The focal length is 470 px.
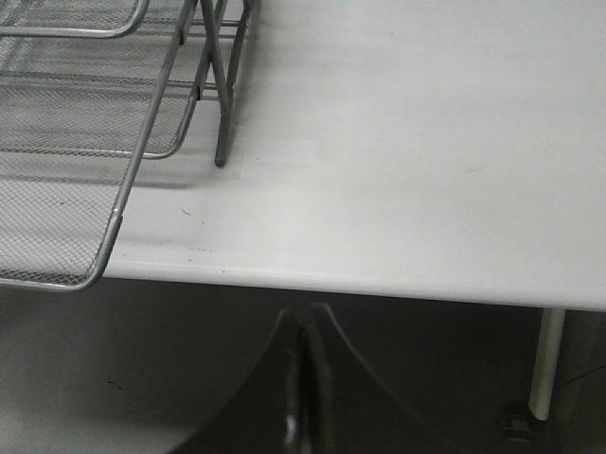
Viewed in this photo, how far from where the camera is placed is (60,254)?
0.416 m

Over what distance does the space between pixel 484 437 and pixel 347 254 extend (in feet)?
2.472

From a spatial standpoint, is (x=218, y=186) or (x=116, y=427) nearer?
(x=218, y=186)

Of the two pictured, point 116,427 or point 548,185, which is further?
point 116,427

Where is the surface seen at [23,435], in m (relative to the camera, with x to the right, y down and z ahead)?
(-0.601, 0.477, 1.018)

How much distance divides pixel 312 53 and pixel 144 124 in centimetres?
26.4

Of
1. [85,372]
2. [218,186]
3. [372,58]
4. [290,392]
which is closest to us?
[290,392]

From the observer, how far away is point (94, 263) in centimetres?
29.7

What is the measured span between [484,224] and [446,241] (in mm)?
39

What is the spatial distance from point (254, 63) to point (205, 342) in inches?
28.86

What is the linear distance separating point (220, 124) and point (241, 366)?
2.350 feet

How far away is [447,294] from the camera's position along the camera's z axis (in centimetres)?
38.7

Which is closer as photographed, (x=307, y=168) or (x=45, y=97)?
(x=307, y=168)

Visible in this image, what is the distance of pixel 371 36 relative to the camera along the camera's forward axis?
0.547 m

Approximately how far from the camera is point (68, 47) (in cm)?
53.7

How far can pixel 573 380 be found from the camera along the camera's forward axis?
0.809 metres

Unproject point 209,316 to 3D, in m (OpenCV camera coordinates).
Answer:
(-0.200, 0.223, 1.036)

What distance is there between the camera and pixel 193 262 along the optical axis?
0.407 metres

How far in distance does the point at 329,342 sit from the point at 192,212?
358mm

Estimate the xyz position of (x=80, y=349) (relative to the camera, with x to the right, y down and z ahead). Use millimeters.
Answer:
(-508, 309, 1086)

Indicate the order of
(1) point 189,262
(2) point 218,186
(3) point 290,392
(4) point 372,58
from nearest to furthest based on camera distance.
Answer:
(3) point 290,392 < (1) point 189,262 < (2) point 218,186 < (4) point 372,58

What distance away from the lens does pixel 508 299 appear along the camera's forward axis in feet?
1.254

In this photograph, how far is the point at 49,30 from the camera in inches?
12.60
